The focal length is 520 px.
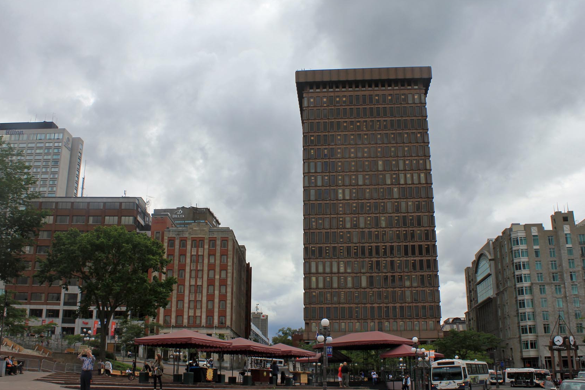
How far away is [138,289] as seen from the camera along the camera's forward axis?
147 feet

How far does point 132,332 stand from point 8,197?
3746 cm

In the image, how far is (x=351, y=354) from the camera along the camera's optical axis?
77549 mm

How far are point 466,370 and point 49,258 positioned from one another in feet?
119

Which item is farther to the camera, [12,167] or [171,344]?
[12,167]

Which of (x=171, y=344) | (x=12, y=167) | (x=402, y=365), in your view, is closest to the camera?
(x=171, y=344)

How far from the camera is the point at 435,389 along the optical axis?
4014 cm

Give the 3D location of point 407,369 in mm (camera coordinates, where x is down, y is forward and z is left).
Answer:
(18309, 55065, -12001)

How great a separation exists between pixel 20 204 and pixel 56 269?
32.9 ft

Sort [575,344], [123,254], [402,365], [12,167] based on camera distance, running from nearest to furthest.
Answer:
[12,167]
[123,254]
[402,365]
[575,344]

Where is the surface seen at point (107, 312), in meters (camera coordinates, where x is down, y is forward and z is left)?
(10.10, 44.41, 15.88)

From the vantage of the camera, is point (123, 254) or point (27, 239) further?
point (123, 254)

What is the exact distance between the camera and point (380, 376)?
47303 millimetres

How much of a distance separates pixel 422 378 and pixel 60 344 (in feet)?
146

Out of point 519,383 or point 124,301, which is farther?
point 519,383

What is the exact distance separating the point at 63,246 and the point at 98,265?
12.5ft

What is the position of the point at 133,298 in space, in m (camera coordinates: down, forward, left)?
(9.08, 45.38, 13.89)

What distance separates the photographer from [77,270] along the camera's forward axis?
149 ft

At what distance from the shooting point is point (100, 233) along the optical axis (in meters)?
46.4

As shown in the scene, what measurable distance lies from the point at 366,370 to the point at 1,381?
33023mm

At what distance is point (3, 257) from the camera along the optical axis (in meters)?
36.3

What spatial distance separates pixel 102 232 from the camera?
46442 mm

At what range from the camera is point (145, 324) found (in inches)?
2893
